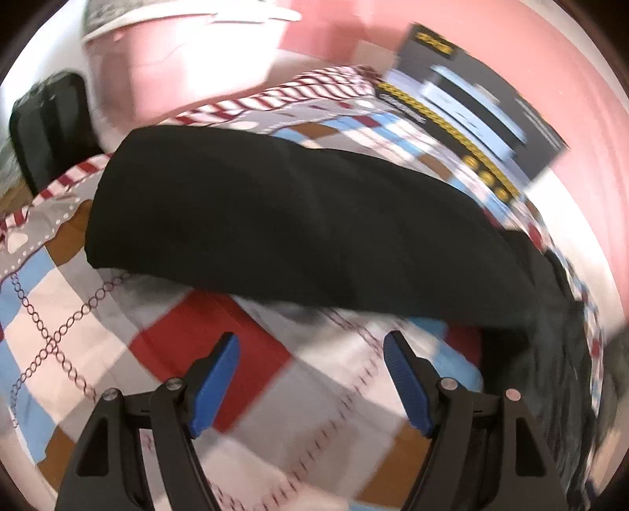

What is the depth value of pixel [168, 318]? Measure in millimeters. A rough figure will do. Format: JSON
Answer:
{"answer_mm": 107}
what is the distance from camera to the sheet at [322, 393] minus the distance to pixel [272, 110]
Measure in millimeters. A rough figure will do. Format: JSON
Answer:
{"answer_mm": -138}
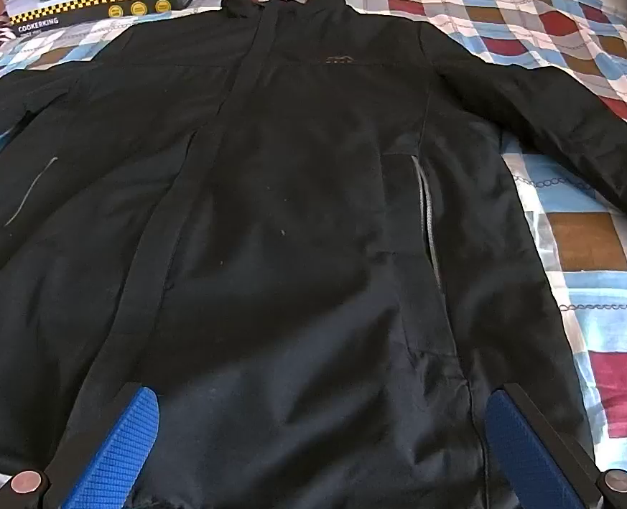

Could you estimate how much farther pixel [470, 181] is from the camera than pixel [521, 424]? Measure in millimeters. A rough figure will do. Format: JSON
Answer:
{"answer_mm": 251}
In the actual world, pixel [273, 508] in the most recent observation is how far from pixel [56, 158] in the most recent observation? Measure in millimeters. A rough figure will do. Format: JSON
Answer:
{"answer_mm": 370}
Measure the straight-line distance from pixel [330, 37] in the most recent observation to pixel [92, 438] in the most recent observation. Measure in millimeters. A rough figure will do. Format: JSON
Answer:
{"answer_mm": 556}
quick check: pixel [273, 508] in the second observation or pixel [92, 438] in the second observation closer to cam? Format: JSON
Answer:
{"answer": "pixel [92, 438] in the second observation"}
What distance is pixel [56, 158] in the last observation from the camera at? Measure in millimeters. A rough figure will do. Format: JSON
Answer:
{"answer_mm": 375}
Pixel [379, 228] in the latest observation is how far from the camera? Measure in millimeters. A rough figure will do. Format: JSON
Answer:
{"answer_mm": 296}
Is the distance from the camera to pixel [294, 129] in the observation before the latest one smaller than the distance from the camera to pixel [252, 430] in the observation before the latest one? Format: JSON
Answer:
{"answer": false}
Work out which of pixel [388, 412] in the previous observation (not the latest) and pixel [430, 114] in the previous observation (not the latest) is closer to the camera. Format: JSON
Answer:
{"answer": "pixel [388, 412] in the previous observation (not the latest)"}
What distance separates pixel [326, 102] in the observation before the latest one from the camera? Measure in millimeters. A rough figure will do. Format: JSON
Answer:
{"answer_mm": 312}
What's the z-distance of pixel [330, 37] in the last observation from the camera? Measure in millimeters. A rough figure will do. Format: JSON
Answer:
{"answer_mm": 528}
